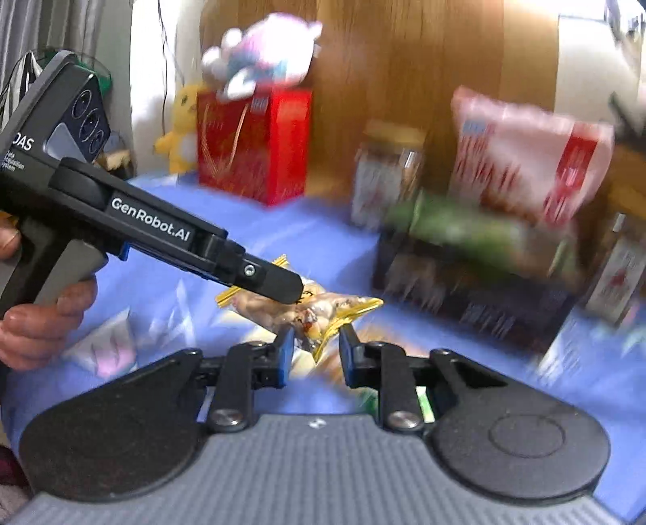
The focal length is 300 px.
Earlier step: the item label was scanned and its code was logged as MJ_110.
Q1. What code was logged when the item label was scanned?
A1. MJ_110

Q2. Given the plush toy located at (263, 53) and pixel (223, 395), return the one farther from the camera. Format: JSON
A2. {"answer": "plush toy located at (263, 53)"}

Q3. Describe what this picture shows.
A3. A gripper holds a small shiny snack packet above a blue-covered table with jars, a pink bag, a red gift bag and soft toys, while a hand holds another gripper device at the left.

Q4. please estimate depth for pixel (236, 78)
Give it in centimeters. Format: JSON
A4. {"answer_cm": 38.1}

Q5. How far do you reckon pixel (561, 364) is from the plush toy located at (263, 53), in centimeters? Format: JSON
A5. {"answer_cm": 54.0}

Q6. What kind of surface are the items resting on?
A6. A table covered with blue cloth

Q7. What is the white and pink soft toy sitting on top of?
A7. A red gift bag

